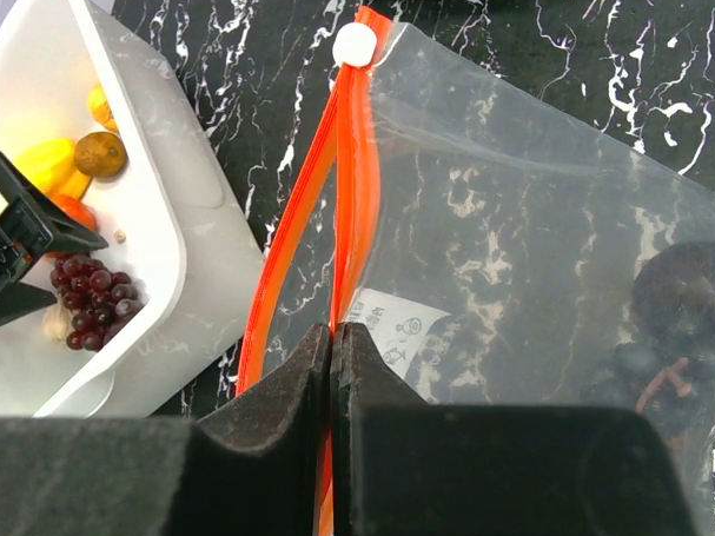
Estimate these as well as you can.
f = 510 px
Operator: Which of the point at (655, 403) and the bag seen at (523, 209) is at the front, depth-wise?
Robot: The point at (655, 403)
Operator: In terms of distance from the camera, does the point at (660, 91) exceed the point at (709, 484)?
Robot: Yep
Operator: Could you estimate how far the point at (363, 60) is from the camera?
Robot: Roughly 19.6 cm
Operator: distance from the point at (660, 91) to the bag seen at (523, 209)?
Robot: Roughly 11.6 cm
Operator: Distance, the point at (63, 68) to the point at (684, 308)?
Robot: Roughly 64.9 cm
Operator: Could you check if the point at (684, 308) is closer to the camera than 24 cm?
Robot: Nope
